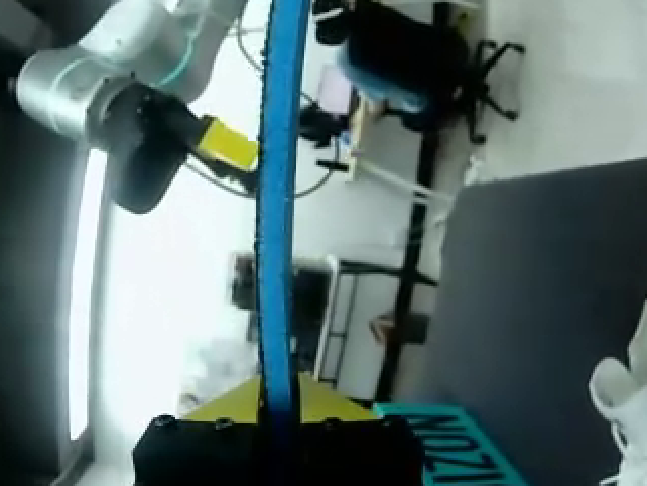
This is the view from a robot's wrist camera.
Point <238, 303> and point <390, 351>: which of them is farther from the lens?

The farther one is point <390, 351>.

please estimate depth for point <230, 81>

Looks like 2.96m.

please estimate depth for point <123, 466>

Estimated at 3.26m.

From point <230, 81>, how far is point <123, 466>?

About 3.53m, straight-line.

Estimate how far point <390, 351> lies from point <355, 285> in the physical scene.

They're about 0.63m apart.

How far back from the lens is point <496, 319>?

The depth is 0.63m.

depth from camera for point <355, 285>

Roughly 3.20m.

